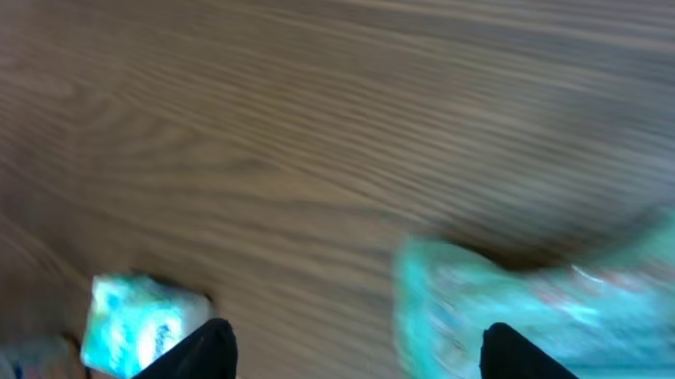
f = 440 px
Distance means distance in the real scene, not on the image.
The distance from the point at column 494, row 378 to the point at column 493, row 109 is 12.8 cm.
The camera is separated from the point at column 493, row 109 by 18.4 cm.
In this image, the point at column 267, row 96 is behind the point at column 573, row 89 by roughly 7.5 cm.
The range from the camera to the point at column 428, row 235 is 19.7 cm.
